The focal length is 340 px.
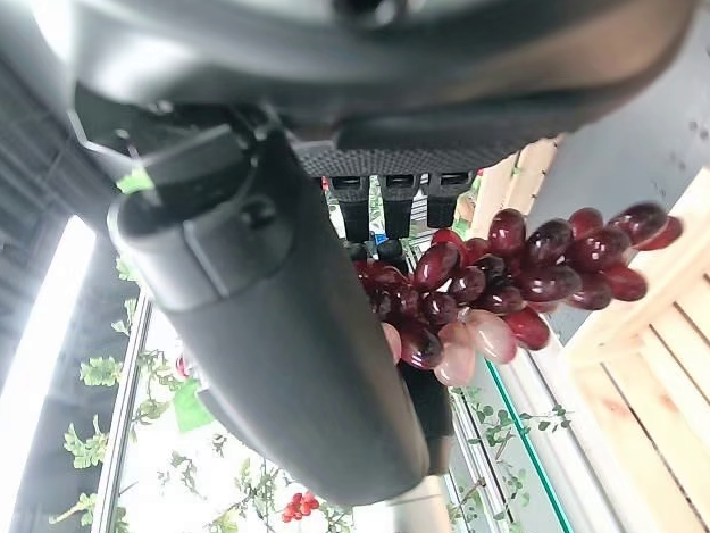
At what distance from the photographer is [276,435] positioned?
2.90 inches

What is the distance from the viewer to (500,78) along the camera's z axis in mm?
45

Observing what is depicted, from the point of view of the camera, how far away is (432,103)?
1.95 inches

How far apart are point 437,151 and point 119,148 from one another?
0.053 meters

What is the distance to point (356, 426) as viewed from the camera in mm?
75

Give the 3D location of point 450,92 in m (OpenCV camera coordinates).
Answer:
(0.013, -0.024, 0.048)

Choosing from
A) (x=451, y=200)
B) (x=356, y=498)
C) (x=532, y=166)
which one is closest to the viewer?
(x=356, y=498)

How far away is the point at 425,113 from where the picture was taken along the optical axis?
0.051m

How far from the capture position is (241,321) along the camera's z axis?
57mm

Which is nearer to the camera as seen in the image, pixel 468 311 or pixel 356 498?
pixel 356 498

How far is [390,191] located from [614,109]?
3.32 inches

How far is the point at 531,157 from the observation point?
1.885 feet

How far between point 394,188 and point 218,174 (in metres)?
0.086

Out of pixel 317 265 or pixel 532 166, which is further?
pixel 532 166

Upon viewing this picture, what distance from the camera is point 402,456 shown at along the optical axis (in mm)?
87

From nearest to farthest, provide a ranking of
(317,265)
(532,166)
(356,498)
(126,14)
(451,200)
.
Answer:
(126,14) < (317,265) < (356,498) < (451,200) < (532,166)

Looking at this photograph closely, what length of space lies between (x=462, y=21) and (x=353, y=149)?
0.028 metres

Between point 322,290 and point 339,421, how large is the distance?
31 mm

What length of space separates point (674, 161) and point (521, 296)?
43.8 cm

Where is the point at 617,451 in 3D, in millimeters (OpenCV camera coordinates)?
(349, 247, 439)

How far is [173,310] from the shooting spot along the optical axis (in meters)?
0.056

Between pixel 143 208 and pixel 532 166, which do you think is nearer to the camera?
pixel 143 208

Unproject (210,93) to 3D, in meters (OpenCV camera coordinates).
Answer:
(-0.021, -0.025, 0.049)
